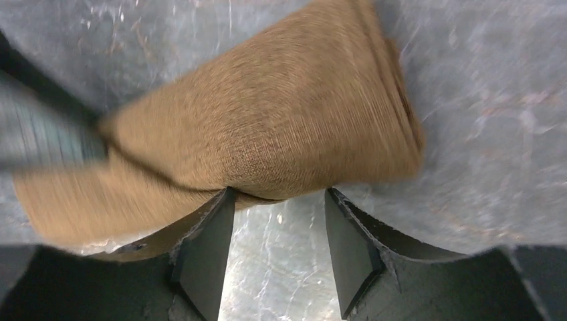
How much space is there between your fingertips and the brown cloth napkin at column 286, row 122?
~38 mm.

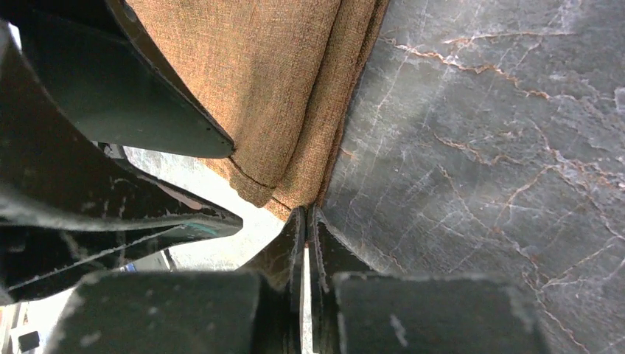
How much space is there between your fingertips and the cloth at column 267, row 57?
~75 mm.

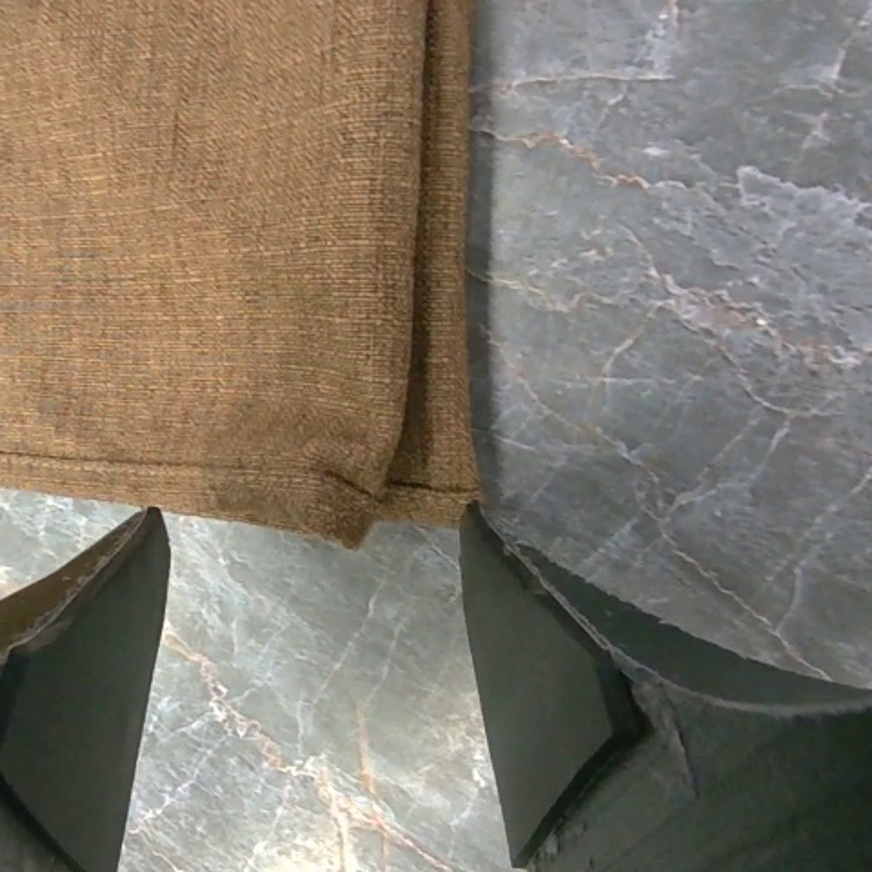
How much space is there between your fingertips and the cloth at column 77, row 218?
~95 mm.

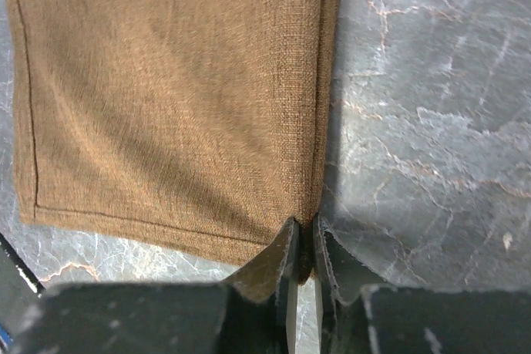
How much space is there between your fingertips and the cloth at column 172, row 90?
~106 mm.

